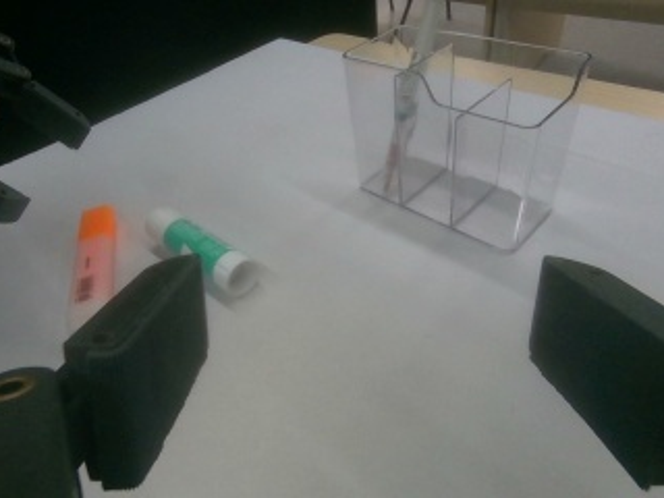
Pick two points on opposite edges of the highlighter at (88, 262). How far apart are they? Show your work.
True span ≈ 2.6 cm
Edges: (74, 261), (114, 265)
Span in pixels = √((114 − 74)² + (265 − 261)²) = 40 px
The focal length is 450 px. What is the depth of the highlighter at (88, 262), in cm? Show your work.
Distance from the camera = focal length × true span / span in pixels = 450 × 2.6 / 40 = 29.2 cm
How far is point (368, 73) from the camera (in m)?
0.27
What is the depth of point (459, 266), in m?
0.27
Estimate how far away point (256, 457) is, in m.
0.21
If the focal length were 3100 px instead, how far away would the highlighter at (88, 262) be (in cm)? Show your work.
Distance from the camera = focal length × true span / span in pixels = 3100 × 2.6 / 40 = 201.5 cm
